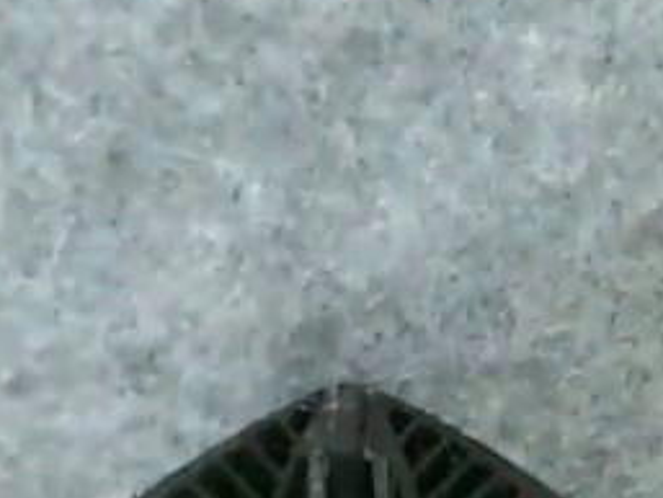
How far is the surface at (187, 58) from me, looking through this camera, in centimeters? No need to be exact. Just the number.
12

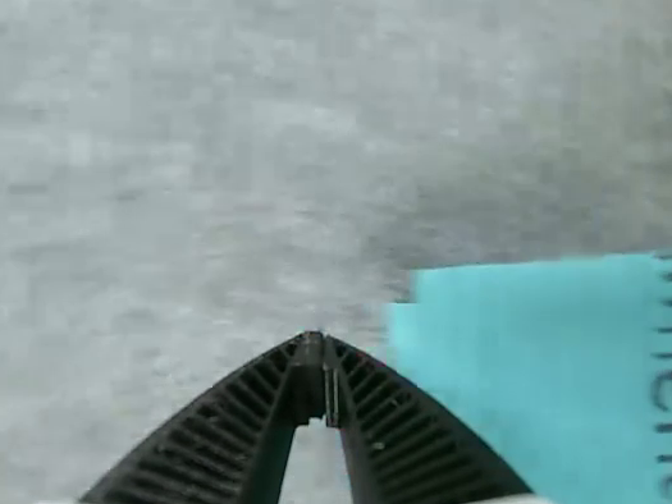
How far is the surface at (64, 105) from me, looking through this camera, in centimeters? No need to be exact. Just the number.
15

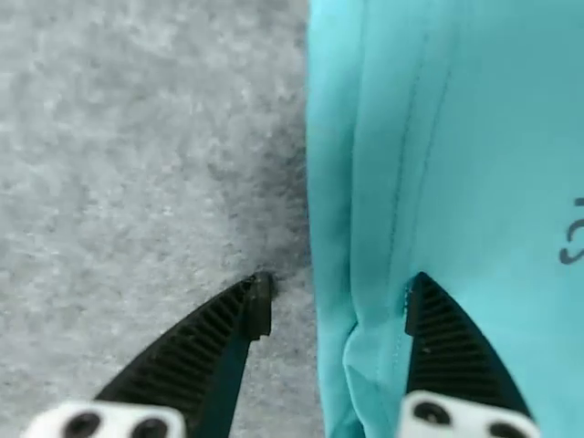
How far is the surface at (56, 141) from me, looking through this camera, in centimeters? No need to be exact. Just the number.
9

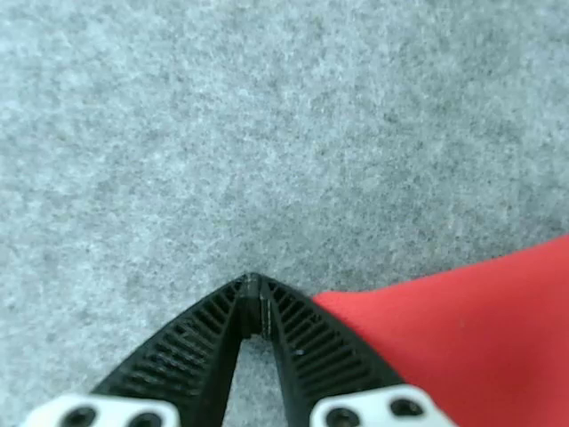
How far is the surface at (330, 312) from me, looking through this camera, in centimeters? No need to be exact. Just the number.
10

